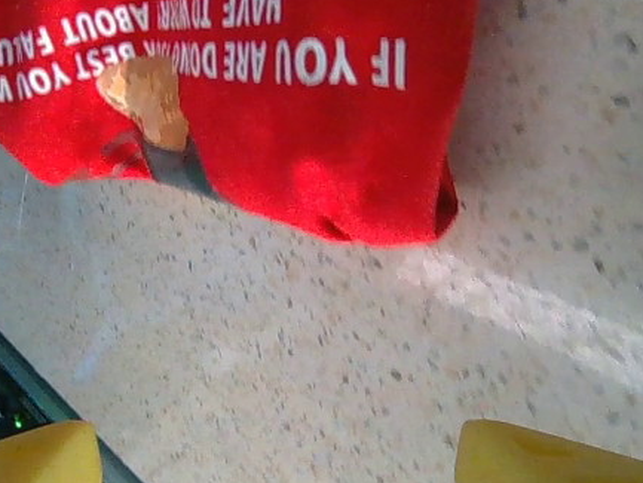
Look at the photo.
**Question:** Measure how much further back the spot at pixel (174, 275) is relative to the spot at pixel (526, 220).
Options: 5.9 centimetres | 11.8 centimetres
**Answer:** 11.8 centimetres

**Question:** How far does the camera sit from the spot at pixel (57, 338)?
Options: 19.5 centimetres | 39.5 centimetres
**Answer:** 39.5 centimetres

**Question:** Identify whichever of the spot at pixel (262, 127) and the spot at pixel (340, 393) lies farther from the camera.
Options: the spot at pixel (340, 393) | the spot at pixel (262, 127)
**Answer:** the spot at pixel (340, 393)

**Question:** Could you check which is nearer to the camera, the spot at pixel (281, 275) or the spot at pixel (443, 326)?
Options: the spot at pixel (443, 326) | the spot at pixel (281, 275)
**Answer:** the spot at pixel (443, 326)

